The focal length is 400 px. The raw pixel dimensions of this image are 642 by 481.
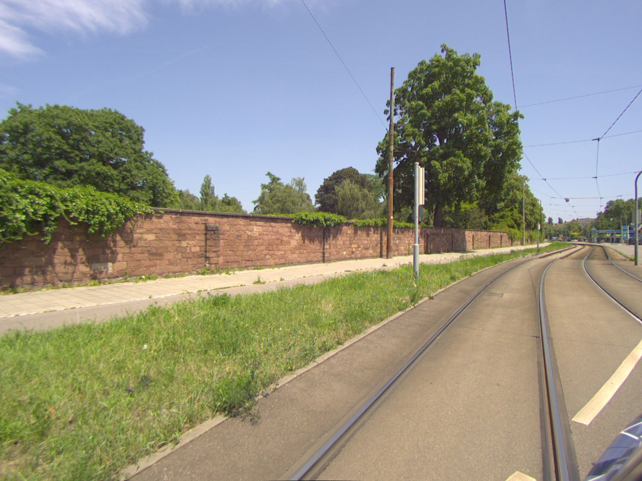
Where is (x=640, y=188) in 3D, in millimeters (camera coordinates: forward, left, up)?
(21962, -17363, 2730)

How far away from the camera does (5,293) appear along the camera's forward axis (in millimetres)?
8568

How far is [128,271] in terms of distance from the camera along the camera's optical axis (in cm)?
1095

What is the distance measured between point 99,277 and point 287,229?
25.5 feet

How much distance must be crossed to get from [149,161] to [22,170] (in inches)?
571

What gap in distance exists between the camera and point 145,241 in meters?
11.3

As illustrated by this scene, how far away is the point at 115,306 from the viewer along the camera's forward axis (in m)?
7.70

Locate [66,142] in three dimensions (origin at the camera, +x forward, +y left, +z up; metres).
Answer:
(44.99, 29.15, 10.77)

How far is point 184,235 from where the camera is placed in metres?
12.4

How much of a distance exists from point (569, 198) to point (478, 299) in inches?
1667

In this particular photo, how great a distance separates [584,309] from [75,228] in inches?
459

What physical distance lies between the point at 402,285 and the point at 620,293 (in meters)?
5.78

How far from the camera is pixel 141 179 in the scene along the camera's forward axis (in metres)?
49.5

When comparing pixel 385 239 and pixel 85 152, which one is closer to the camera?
pixel 385 239

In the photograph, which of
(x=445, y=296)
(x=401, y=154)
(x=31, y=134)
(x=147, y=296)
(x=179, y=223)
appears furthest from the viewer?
(x=31, y=134)

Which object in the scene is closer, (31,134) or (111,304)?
(111,304)

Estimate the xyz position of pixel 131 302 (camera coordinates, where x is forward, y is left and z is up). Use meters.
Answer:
(8.16, 3.91, -1.23)

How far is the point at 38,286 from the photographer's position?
912 centimetres

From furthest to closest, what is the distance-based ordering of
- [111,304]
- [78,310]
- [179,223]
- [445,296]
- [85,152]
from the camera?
[85,152] > [179,223] > [445,296] > [111,304] > [78,310]

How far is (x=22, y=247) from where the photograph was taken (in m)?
8.54

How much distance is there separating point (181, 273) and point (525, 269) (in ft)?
48.1

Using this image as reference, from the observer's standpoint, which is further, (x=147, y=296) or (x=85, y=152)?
(x=85, y=152)

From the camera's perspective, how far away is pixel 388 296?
8.45 m
